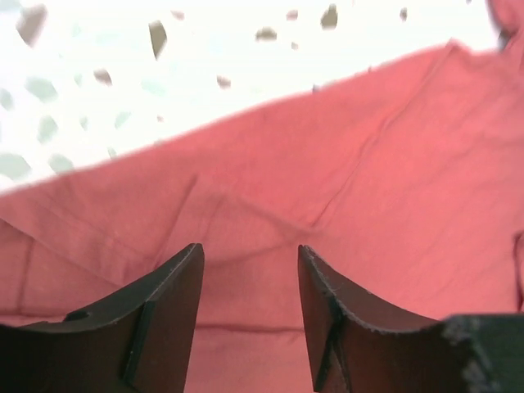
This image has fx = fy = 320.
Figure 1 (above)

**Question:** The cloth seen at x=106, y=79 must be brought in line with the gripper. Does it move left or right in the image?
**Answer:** Right.

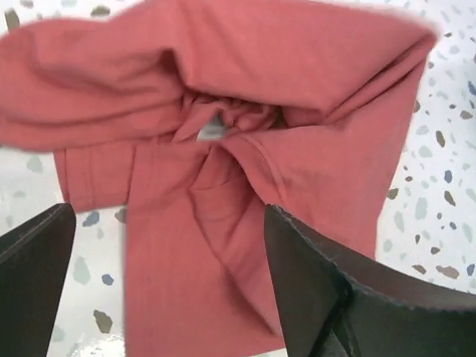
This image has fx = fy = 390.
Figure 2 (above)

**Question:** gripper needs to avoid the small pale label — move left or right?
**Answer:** Left.

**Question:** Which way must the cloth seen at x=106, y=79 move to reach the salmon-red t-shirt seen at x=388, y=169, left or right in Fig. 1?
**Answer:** Right.

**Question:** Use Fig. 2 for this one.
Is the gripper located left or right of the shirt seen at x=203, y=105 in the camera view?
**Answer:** Left.

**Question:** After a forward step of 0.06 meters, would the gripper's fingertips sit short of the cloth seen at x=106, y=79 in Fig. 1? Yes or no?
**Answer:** Yes.

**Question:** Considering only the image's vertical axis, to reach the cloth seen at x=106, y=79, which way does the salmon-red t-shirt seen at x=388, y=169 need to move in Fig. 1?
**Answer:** Up.

